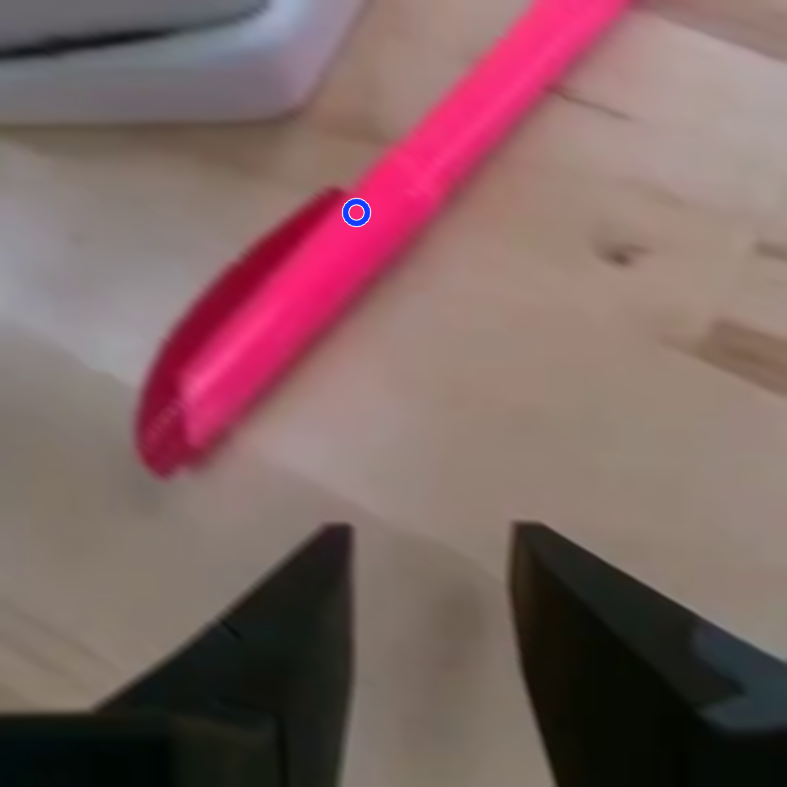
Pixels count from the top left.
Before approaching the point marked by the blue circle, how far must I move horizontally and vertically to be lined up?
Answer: Left: 1.3 centimetres, up: 4.5 centimetres
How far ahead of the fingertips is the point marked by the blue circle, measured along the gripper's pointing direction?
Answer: 2.4 centimetres
